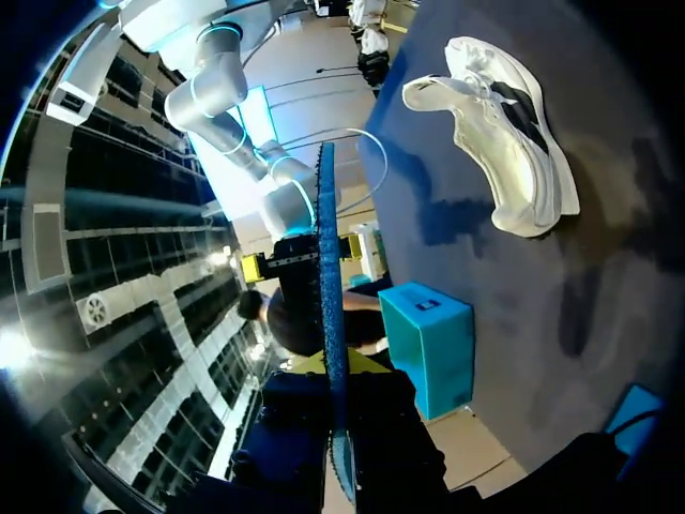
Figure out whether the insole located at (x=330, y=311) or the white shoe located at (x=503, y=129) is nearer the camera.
The insole is nearer the lens.
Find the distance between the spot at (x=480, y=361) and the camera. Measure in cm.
Its depth is about 42.8 centimeters.
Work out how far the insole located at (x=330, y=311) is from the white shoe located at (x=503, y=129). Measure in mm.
The distance is about 220 millimeters.
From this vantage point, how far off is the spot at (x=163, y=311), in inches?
About 138.4 inches.
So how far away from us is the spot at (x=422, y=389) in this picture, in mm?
Somewhere near 596 millimeters.
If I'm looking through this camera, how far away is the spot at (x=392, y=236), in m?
Close to 0.922 meters.
